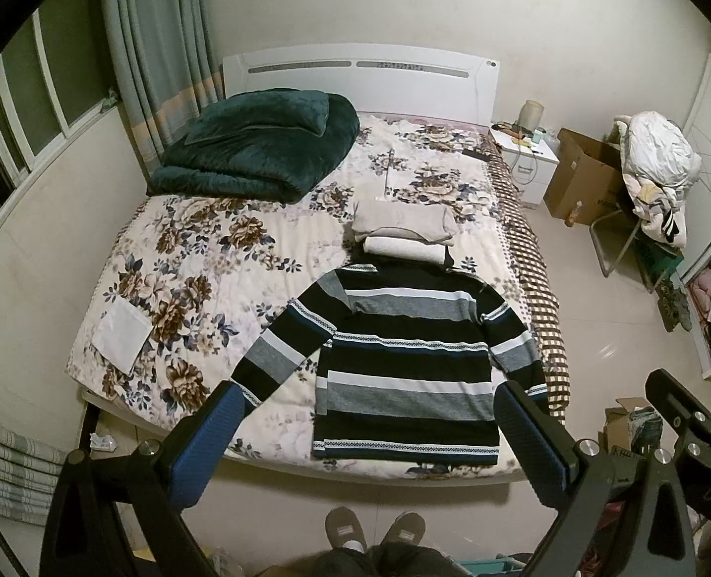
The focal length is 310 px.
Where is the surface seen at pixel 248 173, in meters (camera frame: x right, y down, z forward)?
(-0.435, -0.464, 1.103)

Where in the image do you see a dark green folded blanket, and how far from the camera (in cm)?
(261, 145), 111.0 cm

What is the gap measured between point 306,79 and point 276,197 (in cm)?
113.9

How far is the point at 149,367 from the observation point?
2.358ft

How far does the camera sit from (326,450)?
0.625 m

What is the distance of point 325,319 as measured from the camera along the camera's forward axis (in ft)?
2.628

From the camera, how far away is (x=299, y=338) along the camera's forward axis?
2.537 feet

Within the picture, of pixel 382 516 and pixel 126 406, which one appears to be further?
pixel 382 516

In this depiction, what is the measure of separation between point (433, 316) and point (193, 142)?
4.229 feet

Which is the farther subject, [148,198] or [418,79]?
[418,79]

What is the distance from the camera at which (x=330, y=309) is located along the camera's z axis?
82.0 centimetres

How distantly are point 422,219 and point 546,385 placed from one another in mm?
613

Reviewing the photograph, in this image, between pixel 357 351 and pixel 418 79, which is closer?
pixel 357 351

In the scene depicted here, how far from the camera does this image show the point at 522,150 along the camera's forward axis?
5.053ft

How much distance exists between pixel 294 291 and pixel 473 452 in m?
0.664

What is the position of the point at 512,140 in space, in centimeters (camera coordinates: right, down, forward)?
(102.2, -98.2, 160.9)

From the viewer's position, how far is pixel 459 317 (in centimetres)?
79.1

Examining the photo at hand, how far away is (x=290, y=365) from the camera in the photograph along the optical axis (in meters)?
0.735
